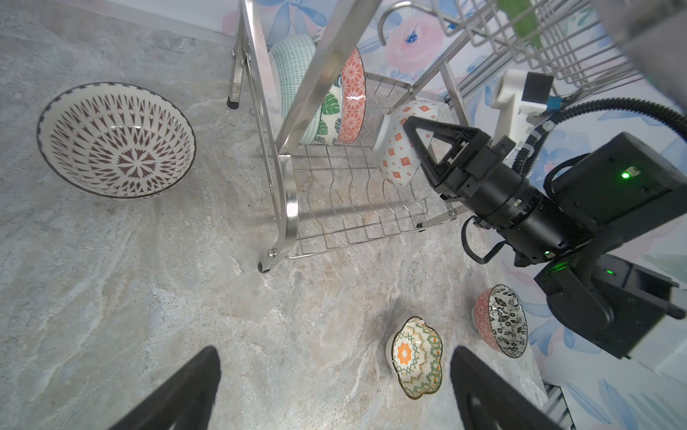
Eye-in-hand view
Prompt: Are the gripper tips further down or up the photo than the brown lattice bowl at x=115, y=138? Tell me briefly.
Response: In the photo, the gripper tips appear further down.

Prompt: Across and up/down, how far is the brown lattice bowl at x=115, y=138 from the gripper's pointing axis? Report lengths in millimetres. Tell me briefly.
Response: You'd move 235 mm to the left and 46 mm up.

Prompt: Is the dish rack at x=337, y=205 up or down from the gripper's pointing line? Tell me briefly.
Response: Move the gripper down.

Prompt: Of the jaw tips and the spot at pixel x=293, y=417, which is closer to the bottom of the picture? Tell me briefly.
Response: The spot at pixel x=293, y=417 is nearer the bottom of the picture than the jaw tips.

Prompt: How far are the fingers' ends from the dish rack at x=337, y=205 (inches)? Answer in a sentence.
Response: Distance from the claw tips to the dish rack at x=337, y=205 is estimated at 12.3 in.

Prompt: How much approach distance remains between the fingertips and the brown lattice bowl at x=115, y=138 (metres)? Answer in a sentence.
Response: Depth-wise, along the approach, the brown lattice bowl at x=115, y=138 lies in front of the fingers by 0.209 m.

